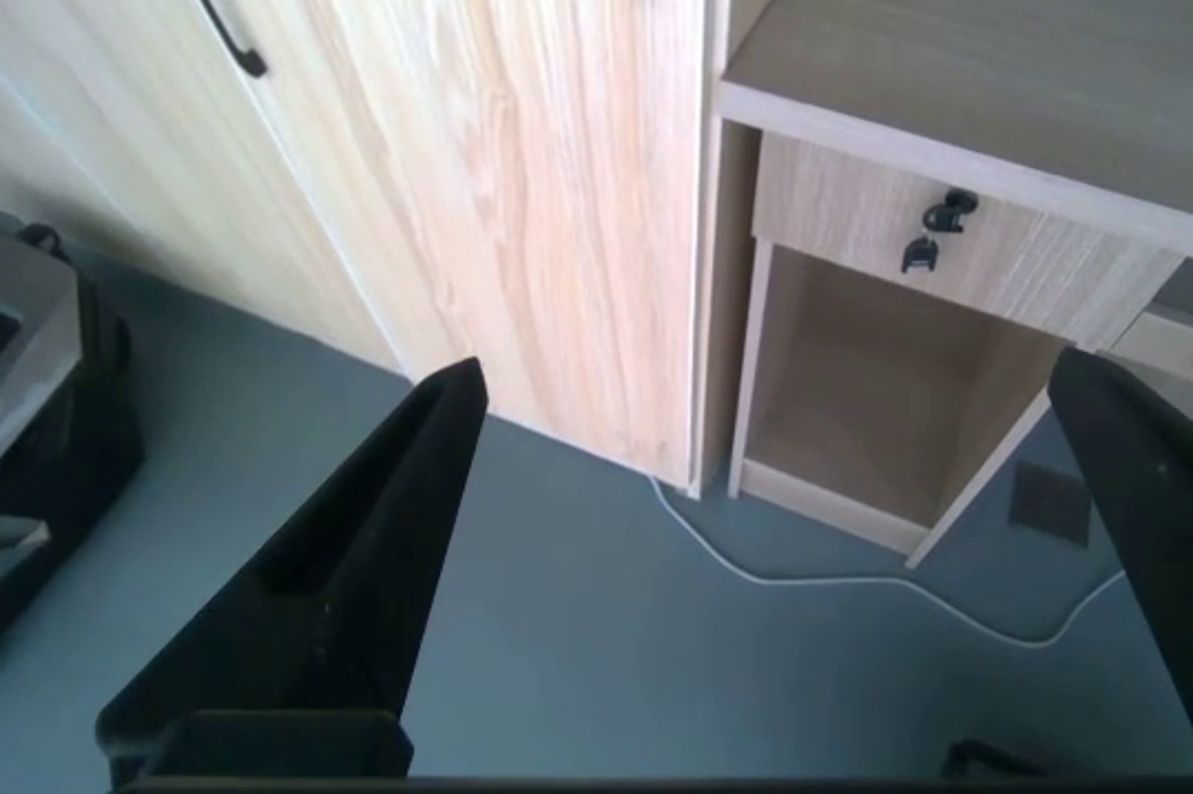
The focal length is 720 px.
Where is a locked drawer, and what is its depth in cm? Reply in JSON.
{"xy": [1023, 264], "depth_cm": 51.2}
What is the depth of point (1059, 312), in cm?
53.7
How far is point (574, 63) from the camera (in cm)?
49.1
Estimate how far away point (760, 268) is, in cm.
63.4
